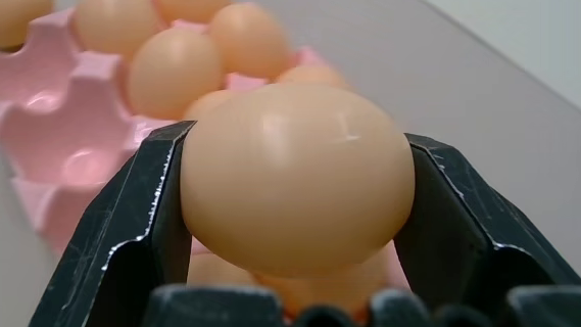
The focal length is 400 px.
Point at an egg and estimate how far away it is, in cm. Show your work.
Pixel: (297, 176)
Endpoints: (181, 179), (414, 179)
Size in pixels = 414 - 181 = 233 px
Real size ≈ 4.4 cm
Distance from the camera = focal length × real size / size in pixels = 400 × 4.4 / 233 = 7.6 cm
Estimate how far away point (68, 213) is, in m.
0.136
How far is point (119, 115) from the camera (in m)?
0.166
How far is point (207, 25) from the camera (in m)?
0.201
